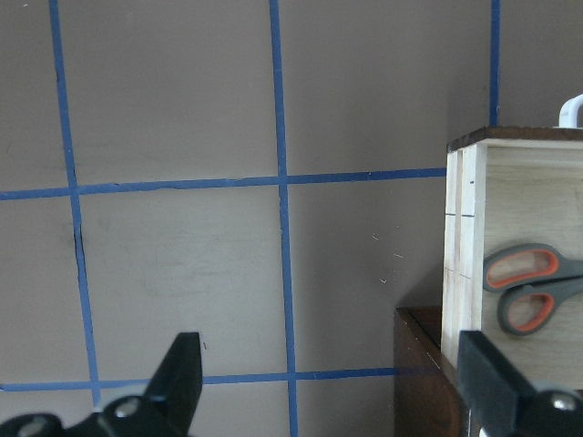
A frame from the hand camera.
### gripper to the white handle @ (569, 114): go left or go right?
right

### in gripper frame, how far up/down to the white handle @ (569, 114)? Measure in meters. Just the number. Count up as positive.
0.134

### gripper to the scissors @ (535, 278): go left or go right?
right

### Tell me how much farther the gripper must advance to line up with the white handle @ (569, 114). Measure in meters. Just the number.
0.266

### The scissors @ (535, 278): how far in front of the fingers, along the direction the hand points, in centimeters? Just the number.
21.2

